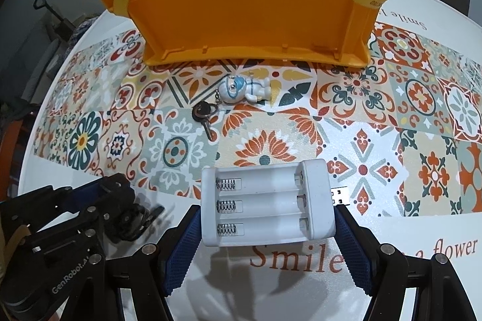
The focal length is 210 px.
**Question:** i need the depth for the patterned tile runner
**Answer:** 183 mm or so.

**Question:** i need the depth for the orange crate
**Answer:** 146 mm or so.

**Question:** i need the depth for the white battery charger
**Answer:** 116 mm or so.

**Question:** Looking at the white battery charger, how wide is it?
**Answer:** It's about 46 mm across.

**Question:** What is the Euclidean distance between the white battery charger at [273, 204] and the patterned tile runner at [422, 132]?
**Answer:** Close to 193 mm.

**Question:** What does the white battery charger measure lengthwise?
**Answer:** Best guess, 73 mm.

